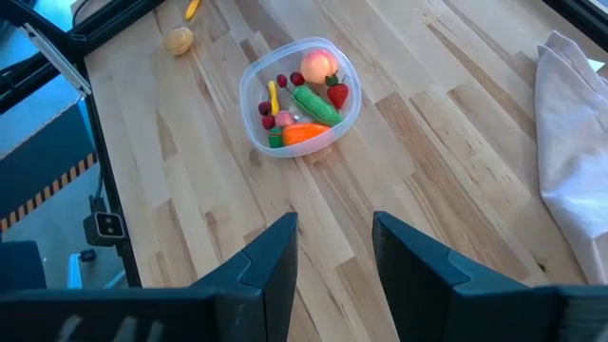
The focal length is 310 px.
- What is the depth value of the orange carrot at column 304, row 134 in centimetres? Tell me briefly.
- About 44.4 cm from the camera.
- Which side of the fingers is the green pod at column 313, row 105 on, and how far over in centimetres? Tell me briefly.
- About 0.5 cm left, I think.
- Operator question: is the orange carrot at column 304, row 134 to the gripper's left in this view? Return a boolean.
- true
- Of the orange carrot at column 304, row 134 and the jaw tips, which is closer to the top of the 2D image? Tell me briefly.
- The orange carrot at column 304, row 134 is closer to the top edge than the jaw tips.
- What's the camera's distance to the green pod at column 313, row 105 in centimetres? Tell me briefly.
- Roughly 44.5 cm.
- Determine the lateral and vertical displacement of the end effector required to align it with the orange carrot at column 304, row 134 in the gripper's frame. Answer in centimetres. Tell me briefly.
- Move the gripper 1.9 cm left and 4.8 cm down.
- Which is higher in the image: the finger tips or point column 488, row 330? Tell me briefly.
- In the image, the finger tips appear higher than point column 488, row 330.
